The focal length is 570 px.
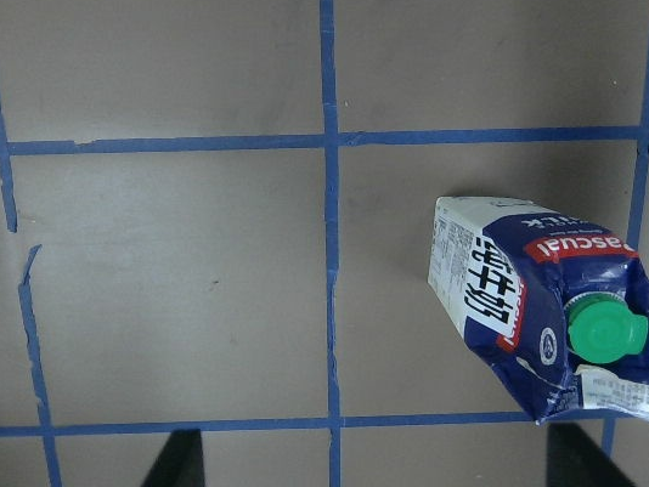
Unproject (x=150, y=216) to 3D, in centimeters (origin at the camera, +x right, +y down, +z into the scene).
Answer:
(-13.4, -2.1, 43.7)

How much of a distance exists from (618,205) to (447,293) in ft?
0.551

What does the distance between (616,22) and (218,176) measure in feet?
1.023

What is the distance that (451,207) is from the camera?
1.321ft

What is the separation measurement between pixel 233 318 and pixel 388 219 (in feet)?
0.487

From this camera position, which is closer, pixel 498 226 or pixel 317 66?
pixel 498 226

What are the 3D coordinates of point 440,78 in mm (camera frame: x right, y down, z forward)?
(85, -121, 411)

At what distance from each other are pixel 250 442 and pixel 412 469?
0.474ft

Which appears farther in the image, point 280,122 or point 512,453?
point 512,453

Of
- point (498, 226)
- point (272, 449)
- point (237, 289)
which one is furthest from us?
point (272, 449)

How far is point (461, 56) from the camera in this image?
40.7cm

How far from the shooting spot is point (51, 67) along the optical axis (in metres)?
0.405

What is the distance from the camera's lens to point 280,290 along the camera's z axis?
0.455 metres

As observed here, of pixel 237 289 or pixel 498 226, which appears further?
pixel 237 289

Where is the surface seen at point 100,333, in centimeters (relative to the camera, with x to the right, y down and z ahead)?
(-18.2, 7.3, 46.3)

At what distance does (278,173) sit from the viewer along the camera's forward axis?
42.9 cm

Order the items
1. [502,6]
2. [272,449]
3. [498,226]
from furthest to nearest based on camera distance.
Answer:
1. [272,449]
2. [502,6]
3. [498,226]

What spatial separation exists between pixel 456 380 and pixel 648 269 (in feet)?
0.589

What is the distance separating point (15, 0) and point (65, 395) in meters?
0.310

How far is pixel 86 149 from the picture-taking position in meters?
0.422

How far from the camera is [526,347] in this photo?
0.292 m

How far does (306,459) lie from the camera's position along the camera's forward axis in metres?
0.498

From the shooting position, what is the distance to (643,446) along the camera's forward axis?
0.500 meters
